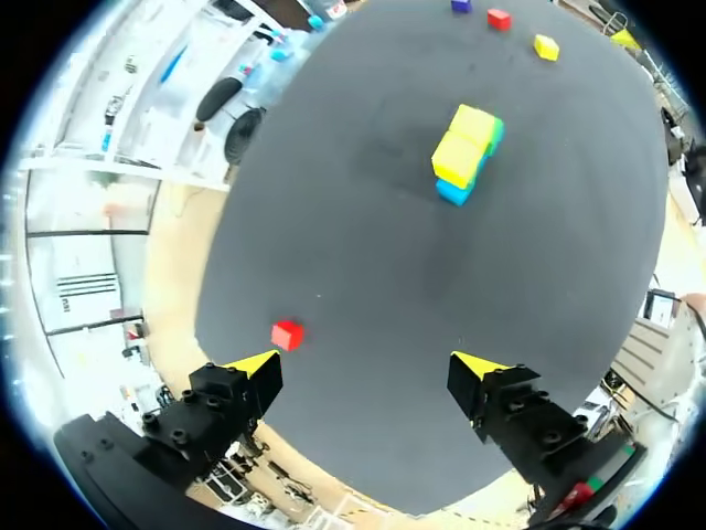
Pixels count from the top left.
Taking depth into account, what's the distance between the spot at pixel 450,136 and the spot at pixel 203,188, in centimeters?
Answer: approx 208.2 cm
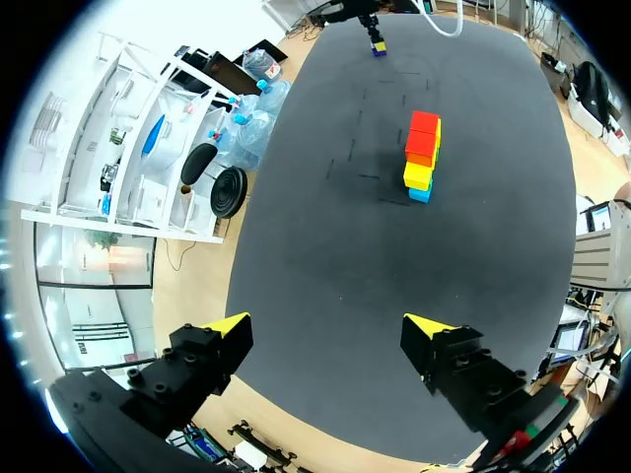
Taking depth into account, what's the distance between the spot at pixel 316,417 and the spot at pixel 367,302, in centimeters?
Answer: approx 28.9 cm
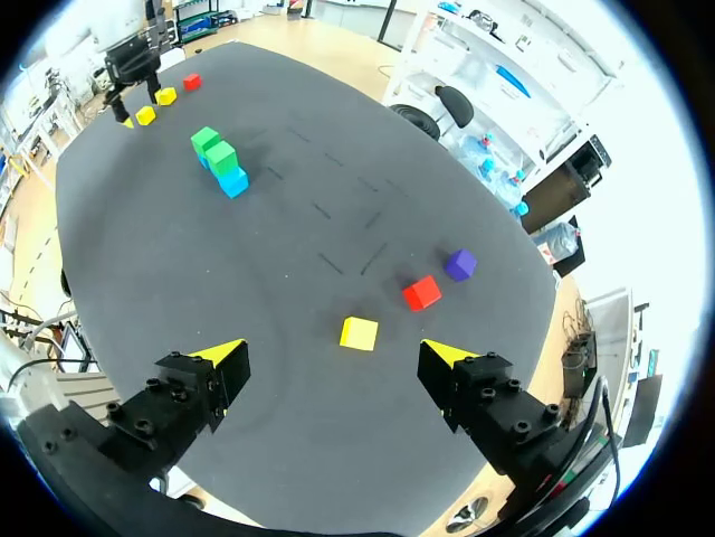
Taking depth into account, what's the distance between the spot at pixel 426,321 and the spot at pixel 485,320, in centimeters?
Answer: approx 11.1 cm
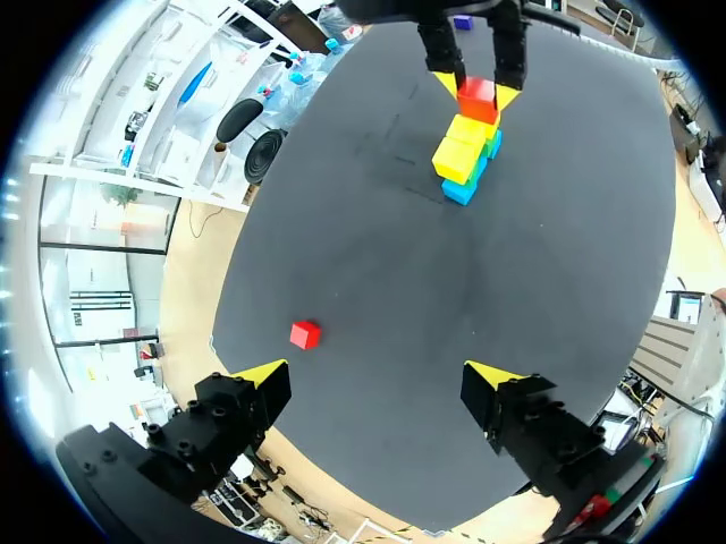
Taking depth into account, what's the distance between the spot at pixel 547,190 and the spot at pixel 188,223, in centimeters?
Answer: approx 291.7 cm
